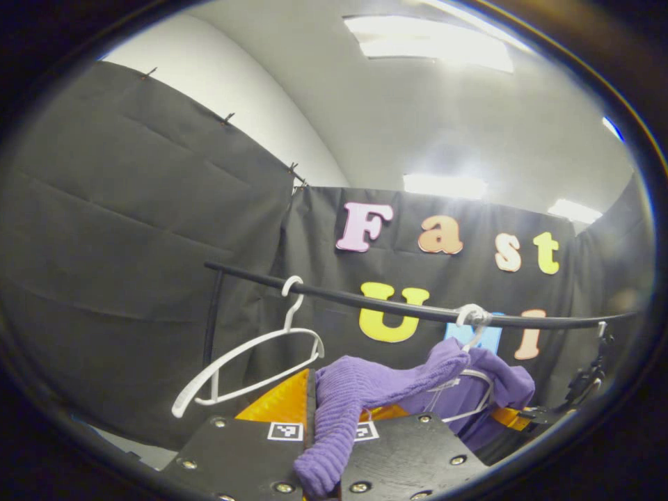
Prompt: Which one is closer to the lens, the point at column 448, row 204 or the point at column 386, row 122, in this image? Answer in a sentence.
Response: Pretty sure it's the point at column 448, row 204.

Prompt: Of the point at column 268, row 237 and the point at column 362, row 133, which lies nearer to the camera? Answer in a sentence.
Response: That would be the point at column 268, row 237.

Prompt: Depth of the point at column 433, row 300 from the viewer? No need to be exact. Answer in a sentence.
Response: It's about 101 cm away.

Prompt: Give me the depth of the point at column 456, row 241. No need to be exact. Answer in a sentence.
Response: It's 112 cm away.

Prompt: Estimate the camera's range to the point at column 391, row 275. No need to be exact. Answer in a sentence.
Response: The camera is 113 cm from the point at column 391, row 275.

